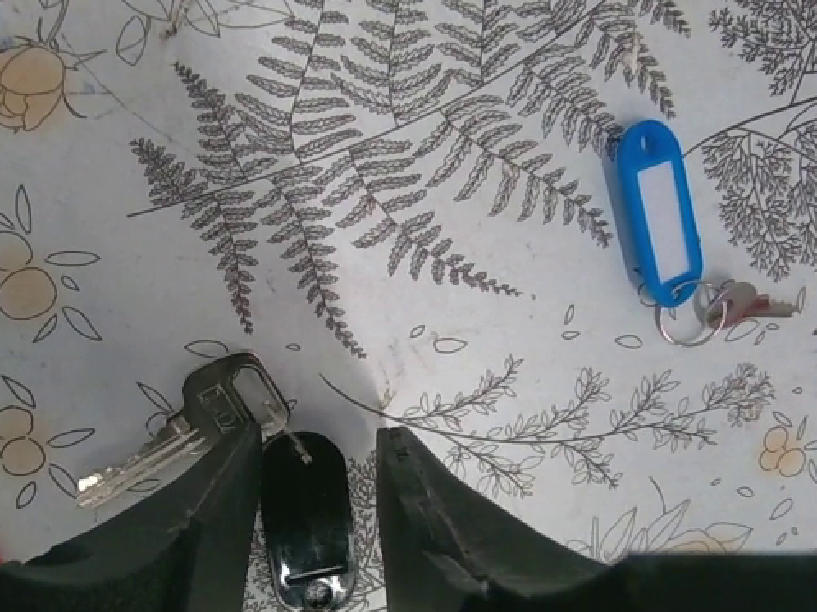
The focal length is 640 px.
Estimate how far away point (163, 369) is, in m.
0.147
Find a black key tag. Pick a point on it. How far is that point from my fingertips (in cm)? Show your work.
Where the fingertips would meet: at (314, 439), depth ≈ 14.9 cm
Black key tag: at (305, 507), depth ≈ 15.4 cm
Forward = object depth − fingertip depth = 15.4 − 14.9 = 0.5 cm
Right of the fingertips ≈ -0.2 cm
Down from the fingertips ≈ 1.7 cm
Distance = √(forward² + right² + down²) = √(0.5² + (-0.2)² + 1.7²) = 1.8 cm
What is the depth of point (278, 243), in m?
0.149
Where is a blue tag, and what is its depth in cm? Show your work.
Position in the image: (652, 178)
Edges: (641, 124), (678, 304)
Apparent size = √((678 − 641)² + (304 − 124)²) = 184 px
Actual size ≈ 4.8 cm
Distance from the camera = focal length × actual size / apparent size = 640 × 4.8 / 184 = 16.7 cm
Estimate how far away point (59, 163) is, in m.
0.137
